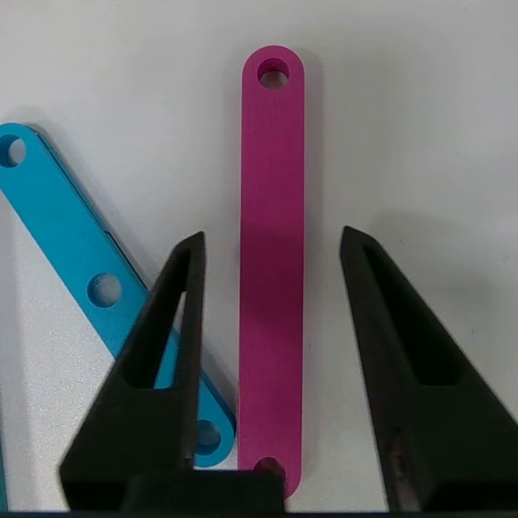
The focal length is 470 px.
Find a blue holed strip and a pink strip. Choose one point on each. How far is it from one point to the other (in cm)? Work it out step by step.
Blue holed strip: pixel (56, 213), depth ≈ 13.8 cm
Pink strip: pixel (273, 106), depth ≈ 13.1 cm
Gap in the image plane ≈ 7.0 cm
Depth gap = 13.8 - 13.1 = 0.7 cm
Straight-line distance = sqrt(gap in the image plane^2 + depth gap^2) = sqrt(7.0^2 + 0.7^2) = 7.0 cm
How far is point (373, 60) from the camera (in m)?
0.138
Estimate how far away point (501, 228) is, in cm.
13.3
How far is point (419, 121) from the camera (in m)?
0.136
